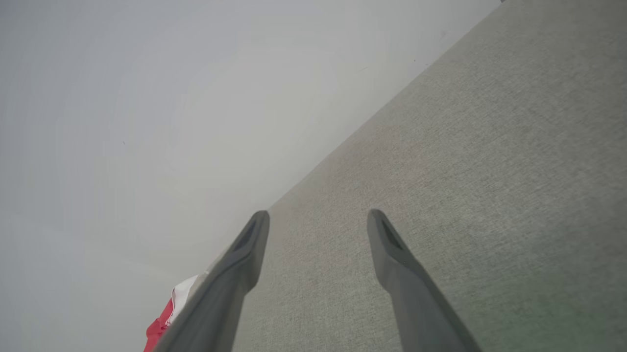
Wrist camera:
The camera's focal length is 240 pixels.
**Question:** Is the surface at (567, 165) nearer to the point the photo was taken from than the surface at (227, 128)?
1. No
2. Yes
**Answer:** 2.

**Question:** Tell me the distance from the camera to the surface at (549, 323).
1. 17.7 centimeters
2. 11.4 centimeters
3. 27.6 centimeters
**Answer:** 2.

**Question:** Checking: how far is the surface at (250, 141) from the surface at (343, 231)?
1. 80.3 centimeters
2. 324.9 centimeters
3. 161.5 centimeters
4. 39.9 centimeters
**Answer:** 4.

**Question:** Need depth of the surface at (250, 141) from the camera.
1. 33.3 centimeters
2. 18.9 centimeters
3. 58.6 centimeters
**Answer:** 3.

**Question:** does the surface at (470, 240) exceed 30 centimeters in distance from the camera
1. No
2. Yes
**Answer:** 1.

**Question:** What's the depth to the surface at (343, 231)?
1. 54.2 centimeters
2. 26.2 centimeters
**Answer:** 2.

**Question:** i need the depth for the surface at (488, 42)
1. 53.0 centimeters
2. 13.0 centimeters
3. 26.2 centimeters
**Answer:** 3.

